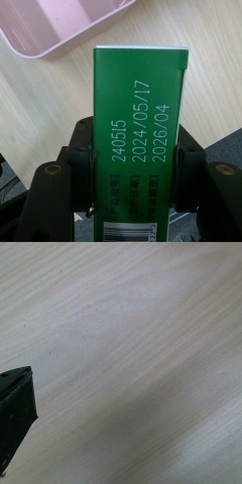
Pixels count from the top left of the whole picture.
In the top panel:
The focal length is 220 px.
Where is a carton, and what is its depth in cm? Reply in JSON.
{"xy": [138, 131], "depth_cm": 7.4}
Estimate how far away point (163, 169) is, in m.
0.077
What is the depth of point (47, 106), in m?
0.368
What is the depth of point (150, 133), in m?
0.074
